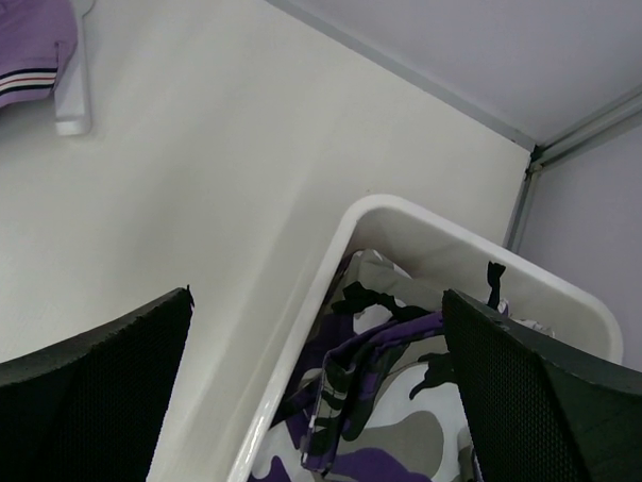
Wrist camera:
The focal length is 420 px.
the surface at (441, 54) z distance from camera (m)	0.55
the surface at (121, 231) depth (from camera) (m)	0.45
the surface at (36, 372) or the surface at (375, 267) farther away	surface at (375, 267)
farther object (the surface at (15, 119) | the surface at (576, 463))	surface at (15, 119)
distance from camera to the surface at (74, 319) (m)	0.42
